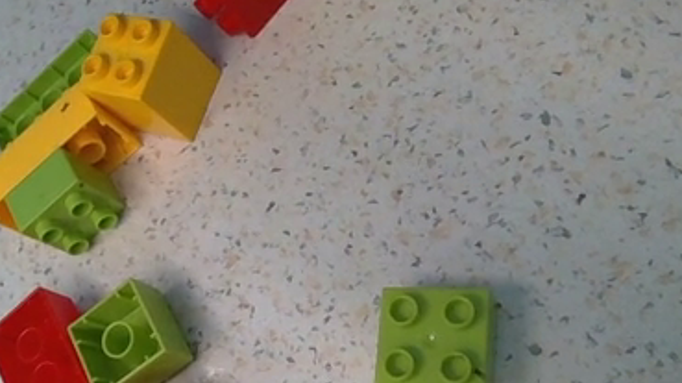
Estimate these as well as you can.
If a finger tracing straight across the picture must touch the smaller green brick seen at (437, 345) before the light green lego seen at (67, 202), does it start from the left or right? right
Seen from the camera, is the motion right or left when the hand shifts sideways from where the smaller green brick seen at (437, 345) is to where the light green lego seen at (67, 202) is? left
